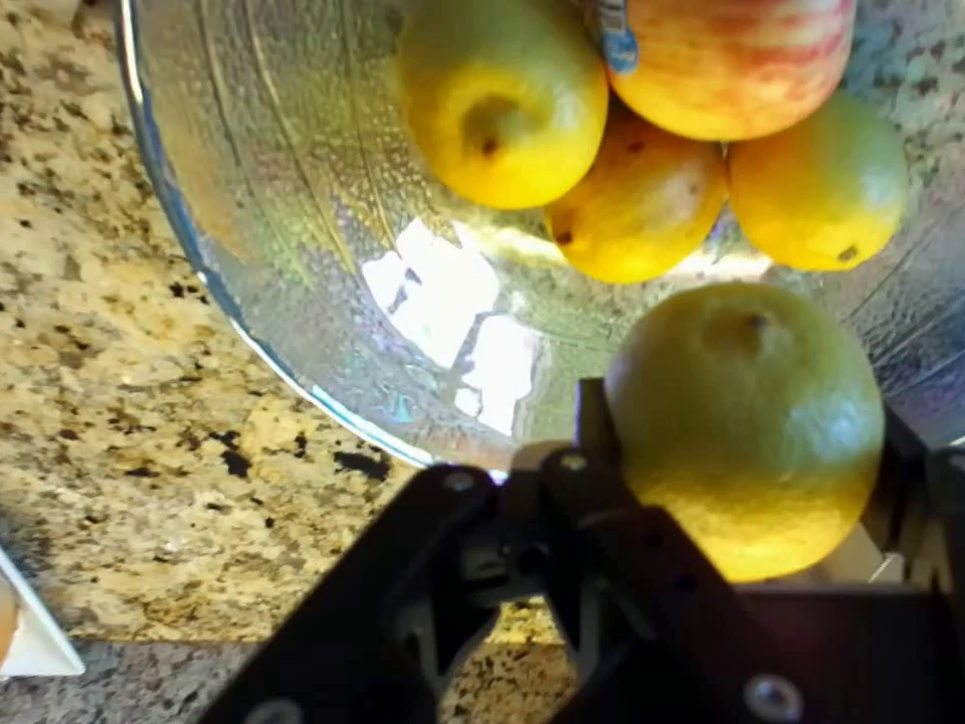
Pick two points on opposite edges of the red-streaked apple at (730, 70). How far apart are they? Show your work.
Physical size ≈ 6.3 cm
Opposite edges: (608, 70), (843, 70)
Apparent size = 843 − 608 = 235 px
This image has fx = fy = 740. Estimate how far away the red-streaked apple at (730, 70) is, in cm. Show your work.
Distance from the camera = focal length × physical size ÷ apparent size = 740 × 6.3 ÷ 235 = 19.8 cm
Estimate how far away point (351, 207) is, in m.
0.239
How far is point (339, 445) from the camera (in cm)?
39.4
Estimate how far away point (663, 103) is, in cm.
20.1
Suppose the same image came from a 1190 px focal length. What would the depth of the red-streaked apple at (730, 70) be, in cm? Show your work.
Distance from the camera = focal length × physical size ÷ apparent size = 1190 × 6.3 ÷ 235 = 31.9 cm
